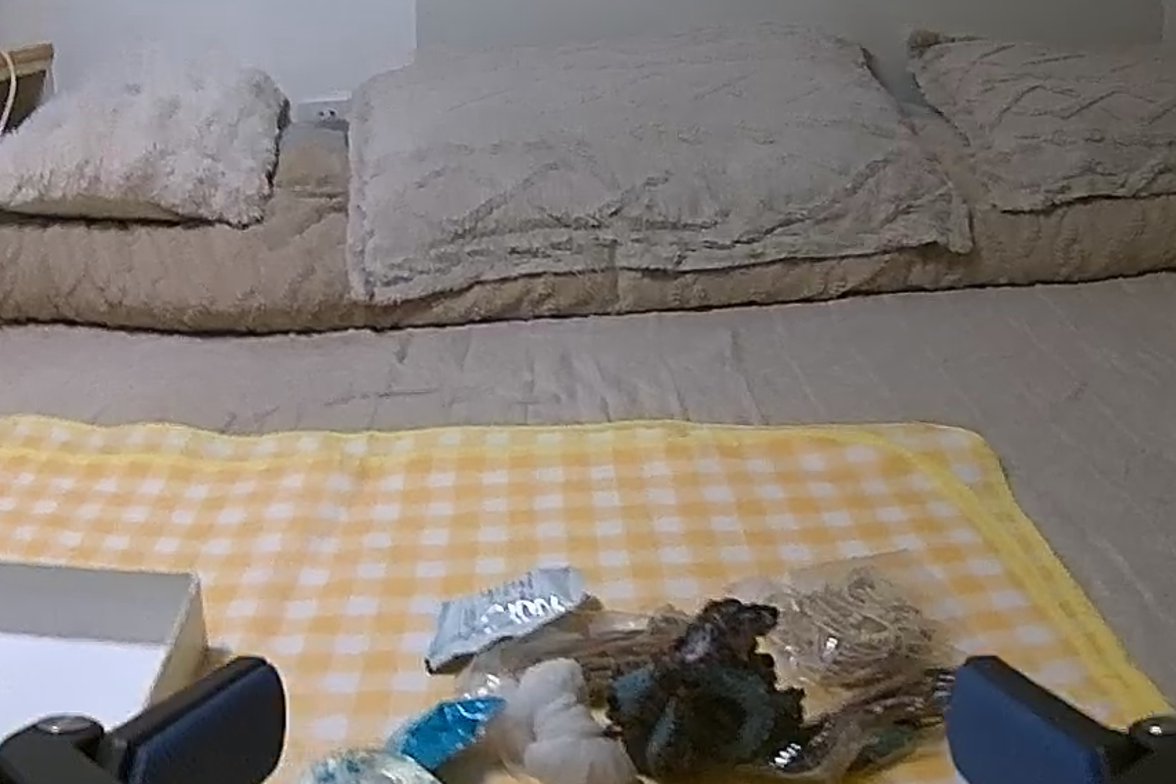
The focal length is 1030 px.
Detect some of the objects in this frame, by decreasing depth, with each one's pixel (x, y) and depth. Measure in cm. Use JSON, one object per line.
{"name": "gray pillow", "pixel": [752, 145], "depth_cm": 115.7}
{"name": "clear plastic bag", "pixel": [603, 643], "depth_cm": 53.3}
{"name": "clear plastic bag", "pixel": [861, 627], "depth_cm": 52.7}
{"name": "blue plastic wrapper", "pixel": [447, 729], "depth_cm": 45.2}

